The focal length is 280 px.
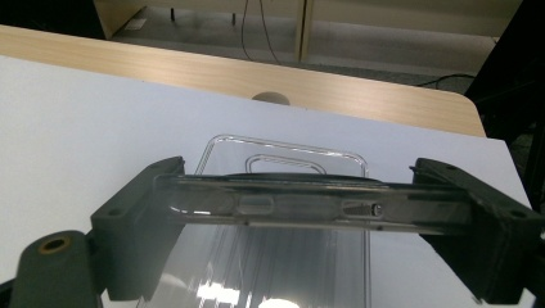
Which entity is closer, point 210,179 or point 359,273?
point 210,179

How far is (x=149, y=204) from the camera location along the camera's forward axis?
0.079m

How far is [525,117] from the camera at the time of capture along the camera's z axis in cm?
98.6

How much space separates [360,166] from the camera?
0.842 ft

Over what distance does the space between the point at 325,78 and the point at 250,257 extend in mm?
262

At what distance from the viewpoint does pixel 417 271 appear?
0.653 ft

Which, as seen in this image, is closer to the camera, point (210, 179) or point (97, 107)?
point (210, 179)

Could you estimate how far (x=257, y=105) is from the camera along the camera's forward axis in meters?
0.307

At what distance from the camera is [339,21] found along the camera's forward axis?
4.363 ft

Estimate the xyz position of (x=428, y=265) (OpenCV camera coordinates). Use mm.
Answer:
(114, 81, 202)

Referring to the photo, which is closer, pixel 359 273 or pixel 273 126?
pixel 359 273

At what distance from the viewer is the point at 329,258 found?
203mm

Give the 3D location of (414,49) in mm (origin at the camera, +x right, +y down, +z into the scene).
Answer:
(842, -616, 1641)

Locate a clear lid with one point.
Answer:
[309,204]

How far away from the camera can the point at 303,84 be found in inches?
14.45

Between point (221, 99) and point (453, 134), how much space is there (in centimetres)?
24.6

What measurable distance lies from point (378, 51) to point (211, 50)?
97.9 centimetres

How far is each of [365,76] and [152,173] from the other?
156.3 centimetres
